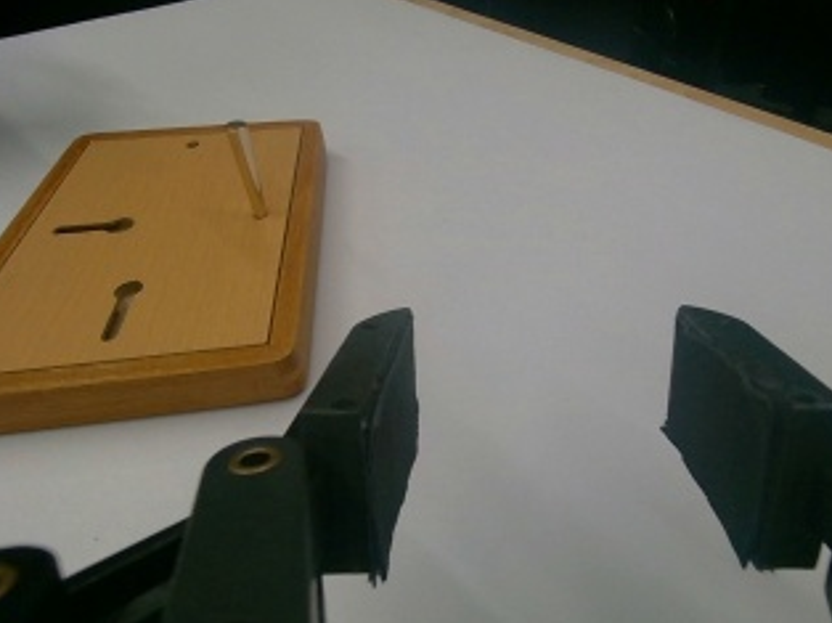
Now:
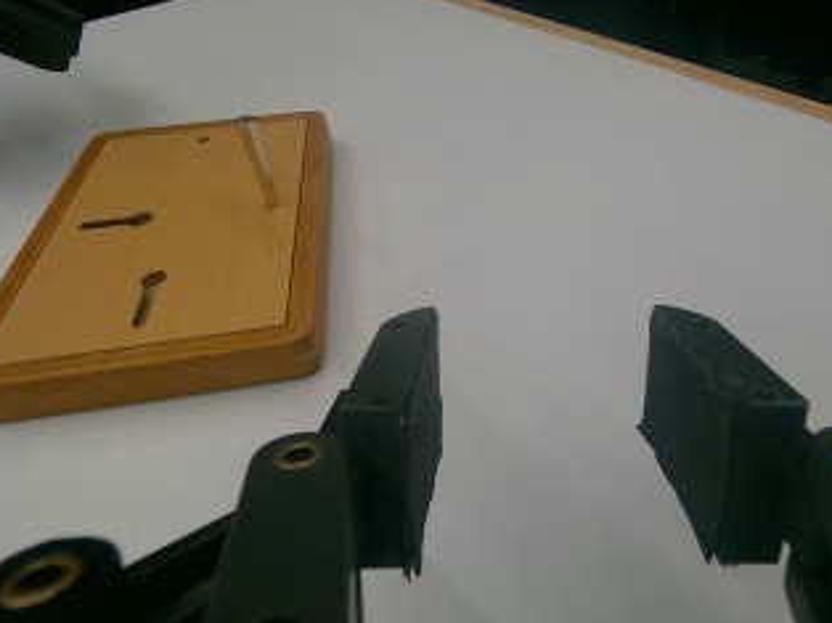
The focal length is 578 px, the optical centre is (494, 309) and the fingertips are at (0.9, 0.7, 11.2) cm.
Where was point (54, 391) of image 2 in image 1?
[11, 407]
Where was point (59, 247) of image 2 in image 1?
[29, 253]
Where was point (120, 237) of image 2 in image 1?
[96, 243]
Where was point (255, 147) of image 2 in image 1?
[245, 154]
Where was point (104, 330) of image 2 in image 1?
[71, 343]
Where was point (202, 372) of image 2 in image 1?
[176, 391]
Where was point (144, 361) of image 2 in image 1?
[112, 379]
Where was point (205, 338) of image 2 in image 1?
[180, 354]
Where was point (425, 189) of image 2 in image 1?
[421, 203]
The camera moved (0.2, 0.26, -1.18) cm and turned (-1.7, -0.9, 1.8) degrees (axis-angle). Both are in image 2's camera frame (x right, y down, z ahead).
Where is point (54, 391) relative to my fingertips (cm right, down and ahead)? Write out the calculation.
Same point in image 1: (11, 407)
Lens distortion: small
Without the rotation = (11, 407) rotated by (1.7, 0.9, -1.8) degrees = (31, 403)
Parallax in x = 31 − 54 = -23 px
Pixels from centre = 31 − 494 = -463 px
Depth = (focal length × move right − pixels from centre × move ahead) / parallax = (578 × 0.2 − (-463) × (-1.18)) / (-23) = (115.6 − 546.34) / (-23) = -430.74 / (-23) = 18.7 cm
Right of the camera ≈ -14.4 cm
Down from the camera ≈ 2.7 cm
Offset = (right, down, depth) − fingertips = (-14.4, 2.7, 18.7) − (0.9, 0.7, 11.2) = (-15.3, 2.0, 7.5) cm
Between the fingers? no
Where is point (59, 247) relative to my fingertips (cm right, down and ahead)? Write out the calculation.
Same point in image 1: (29, 253)
Lens distortion: small
Without the rotation = (29, 253) rotated by (1.7, 0.9, -1.8) degrees = (41, 251)
Parallax in x = 41 − 59 = -18 px
Pixels from centre = 41 − 494 = -453 px
Depth = (focal length × move right − pixels from centre × move ahead) / parallax = (578 × 0.2 − (-453) × (-1.18)) / (-18) = (115.6 − 534.54) / (-18) = -418.94 / (-18) = 23.3 cm
Right of the camera ≈ -17.7 cm
Down from the camera ≈ -2.5 cm
Offset = (right, down, depth) − fingertips = (-17.7, -2.5, 23.3) − (0.9, 0.7, 11.2) = (-18.6, -3.2, 12.1) cm
Between the fingers? no
